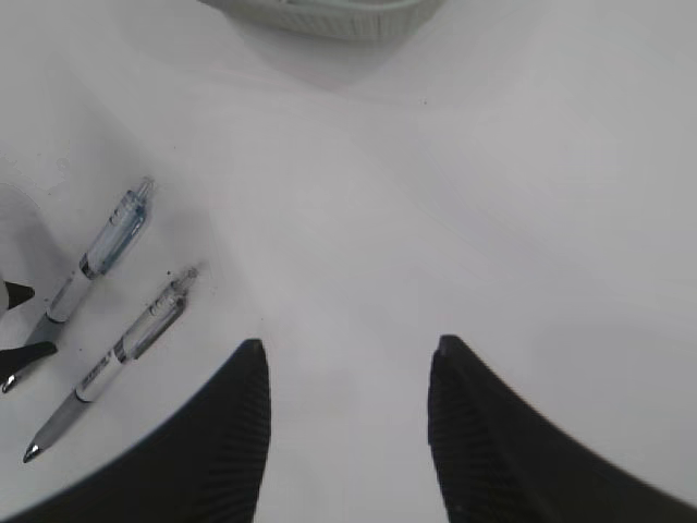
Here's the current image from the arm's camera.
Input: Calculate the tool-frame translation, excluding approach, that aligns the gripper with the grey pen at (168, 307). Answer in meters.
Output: Go 0.095 meters to the left and 0.083 meters down.
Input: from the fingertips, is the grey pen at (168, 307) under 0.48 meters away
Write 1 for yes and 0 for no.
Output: 1
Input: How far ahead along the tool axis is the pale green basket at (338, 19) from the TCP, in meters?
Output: Around 0.131 meters to go.
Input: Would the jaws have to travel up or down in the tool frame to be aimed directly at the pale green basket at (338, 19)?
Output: It's up.
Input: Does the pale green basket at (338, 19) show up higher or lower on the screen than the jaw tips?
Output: The pale green basket at (338, 19) is higher in the photo.
